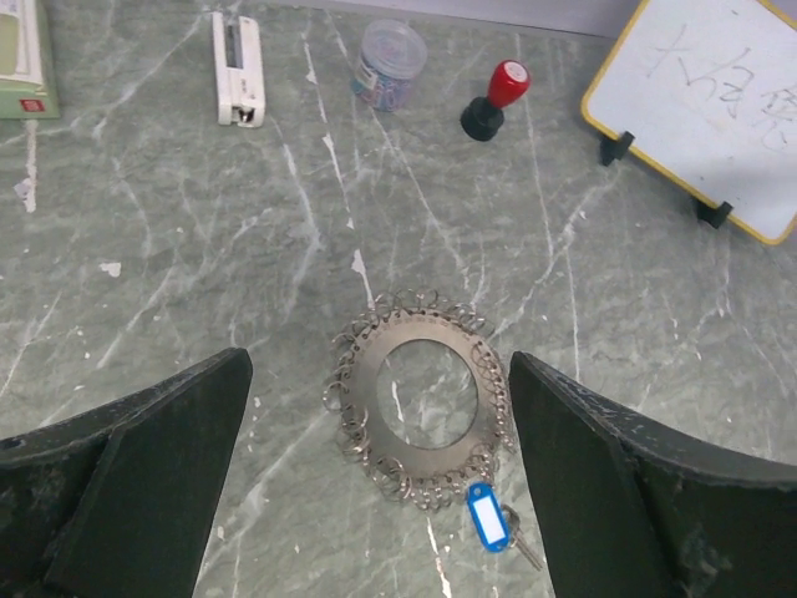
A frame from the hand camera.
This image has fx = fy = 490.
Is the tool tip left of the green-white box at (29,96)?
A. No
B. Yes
A
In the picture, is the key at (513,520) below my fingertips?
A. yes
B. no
A
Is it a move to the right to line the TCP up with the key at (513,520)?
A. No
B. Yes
B
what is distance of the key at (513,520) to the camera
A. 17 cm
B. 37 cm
B
